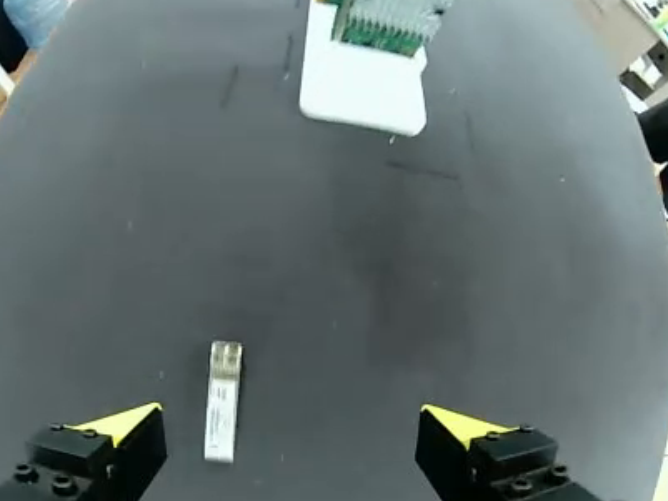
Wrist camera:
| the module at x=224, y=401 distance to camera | 5.6 in |
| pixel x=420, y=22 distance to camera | 6.3 in |
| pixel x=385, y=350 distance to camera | 6.8 in |
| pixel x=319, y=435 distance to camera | 6.1 in |
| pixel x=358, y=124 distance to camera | 8.2 in |
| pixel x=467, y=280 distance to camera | 7.7 in |
